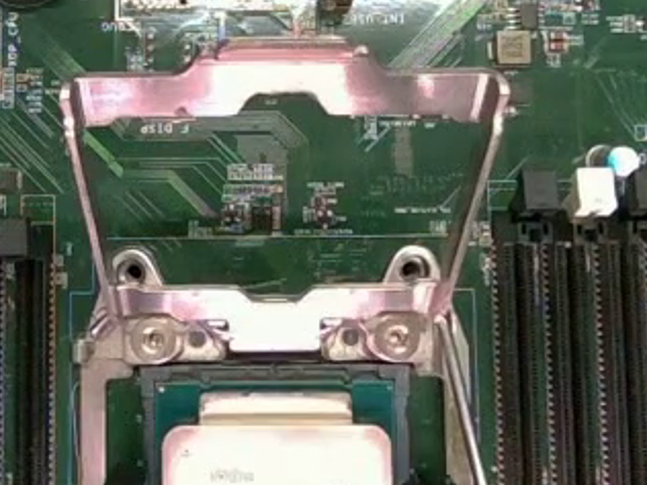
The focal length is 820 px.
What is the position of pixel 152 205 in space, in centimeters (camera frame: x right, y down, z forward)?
(-3.4, -0.7, 16.0)

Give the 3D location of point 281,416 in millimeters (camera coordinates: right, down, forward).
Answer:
(-8, 32, 157)

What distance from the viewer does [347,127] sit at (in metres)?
0.16

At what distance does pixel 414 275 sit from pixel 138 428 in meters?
0.06

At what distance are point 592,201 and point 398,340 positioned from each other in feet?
0.14

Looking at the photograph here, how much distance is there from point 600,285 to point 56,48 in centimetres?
11.7

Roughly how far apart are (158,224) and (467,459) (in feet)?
0.24

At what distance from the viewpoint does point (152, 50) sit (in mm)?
160

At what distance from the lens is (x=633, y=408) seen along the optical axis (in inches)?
6.54

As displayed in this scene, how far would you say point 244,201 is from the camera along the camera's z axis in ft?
0.53

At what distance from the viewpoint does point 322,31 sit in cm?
16.4

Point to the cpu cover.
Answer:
(283, 91)

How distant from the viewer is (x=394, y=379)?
16.1 centimetres

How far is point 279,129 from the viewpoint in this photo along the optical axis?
0.16 meters

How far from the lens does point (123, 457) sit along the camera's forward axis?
0.524ft
